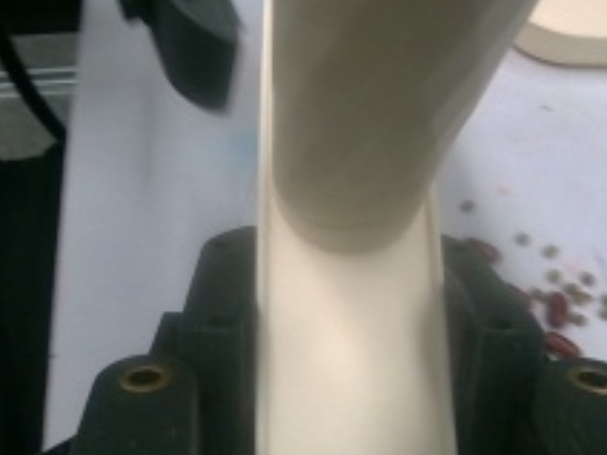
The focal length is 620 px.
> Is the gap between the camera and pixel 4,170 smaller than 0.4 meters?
Yep
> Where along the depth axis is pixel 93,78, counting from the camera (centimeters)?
It's roughly 30.4 centimeters from the lens.
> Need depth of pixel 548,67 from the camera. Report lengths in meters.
0.323 meters.
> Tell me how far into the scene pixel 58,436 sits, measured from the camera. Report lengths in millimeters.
191 millimeters from the camera.
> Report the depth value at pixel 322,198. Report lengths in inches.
It's about 3.6 inches away.
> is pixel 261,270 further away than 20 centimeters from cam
Nope
